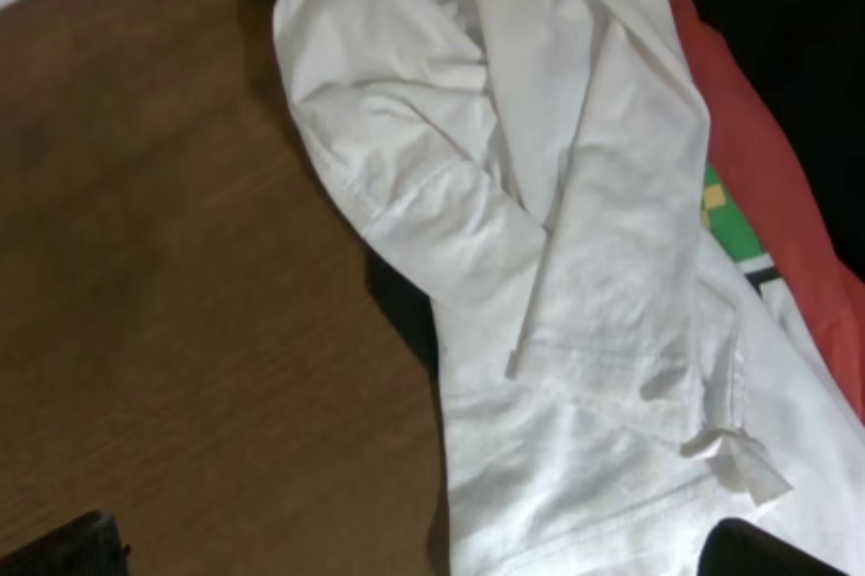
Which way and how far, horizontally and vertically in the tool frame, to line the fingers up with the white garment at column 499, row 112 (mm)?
Shift 37 mm right and 43 mm up.
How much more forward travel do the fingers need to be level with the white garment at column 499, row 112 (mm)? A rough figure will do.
Estimated 212 mm.
